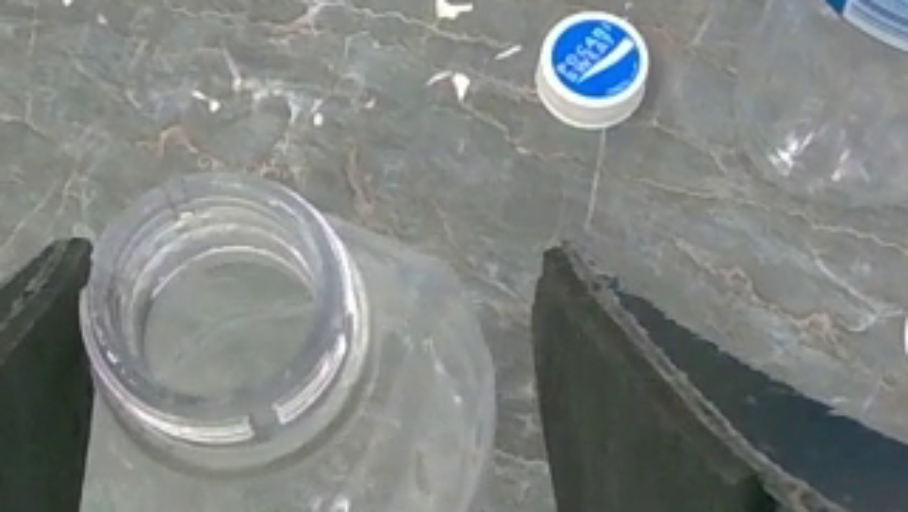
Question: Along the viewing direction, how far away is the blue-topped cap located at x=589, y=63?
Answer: About 33.6 centimetres.

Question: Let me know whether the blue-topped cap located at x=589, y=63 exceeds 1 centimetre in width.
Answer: yes

